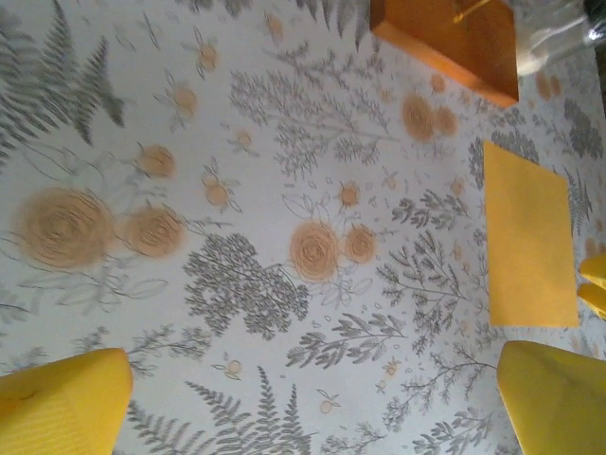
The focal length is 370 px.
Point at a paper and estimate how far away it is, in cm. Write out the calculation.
Position in the image: (531, 260)
Edge pixels: (528, 161), (534, 325)
Apparent size = √((534 − 528)² + (325 − 161)²) = 164 px
Physical size ≈ 19.3 cm
Depth = focal length × physical size / apparent size = 370 × 19.3 / 164 = 43.5 cm
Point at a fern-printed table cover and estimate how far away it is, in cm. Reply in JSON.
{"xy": [242, 185], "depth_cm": 23.5}
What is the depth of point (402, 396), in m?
0.285
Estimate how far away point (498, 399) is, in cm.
35.0
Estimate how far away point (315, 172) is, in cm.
26.7
